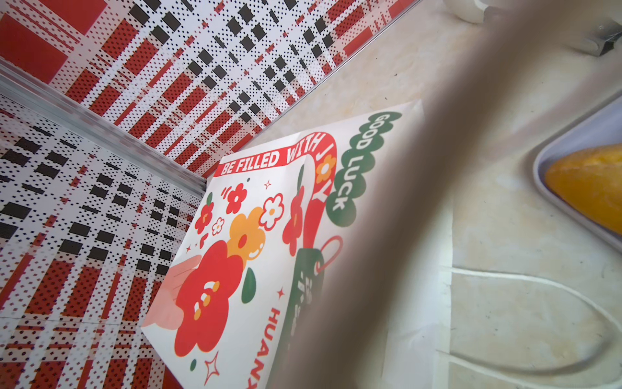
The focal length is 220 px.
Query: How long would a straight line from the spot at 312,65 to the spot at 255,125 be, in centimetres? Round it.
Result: 19 cm.
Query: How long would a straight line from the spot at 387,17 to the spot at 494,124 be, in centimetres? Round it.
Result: 38 cm.
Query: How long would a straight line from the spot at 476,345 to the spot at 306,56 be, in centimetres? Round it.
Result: 53 cm.
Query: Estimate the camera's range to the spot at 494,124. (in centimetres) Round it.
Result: 24 cm.
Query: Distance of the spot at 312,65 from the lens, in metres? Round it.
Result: 0.51 m.
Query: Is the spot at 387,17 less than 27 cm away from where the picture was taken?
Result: No.
